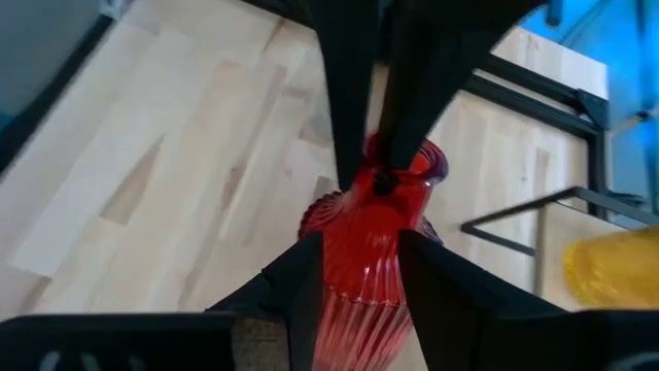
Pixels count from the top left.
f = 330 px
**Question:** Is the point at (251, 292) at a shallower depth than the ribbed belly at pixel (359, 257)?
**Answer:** Yes

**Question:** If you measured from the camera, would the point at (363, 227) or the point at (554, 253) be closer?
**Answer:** The point at (363, 227)

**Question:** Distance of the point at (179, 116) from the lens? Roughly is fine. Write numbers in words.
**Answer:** Forty-one centimetres

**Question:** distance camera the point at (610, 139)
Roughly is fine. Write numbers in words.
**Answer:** Fifty-four centimetres

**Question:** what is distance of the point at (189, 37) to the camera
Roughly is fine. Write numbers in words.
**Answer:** Forty-five centimetres

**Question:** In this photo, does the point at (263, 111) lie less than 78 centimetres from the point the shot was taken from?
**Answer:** Yes

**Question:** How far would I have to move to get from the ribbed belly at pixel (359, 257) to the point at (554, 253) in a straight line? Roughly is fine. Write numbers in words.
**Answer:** Twenty-seven centimetres

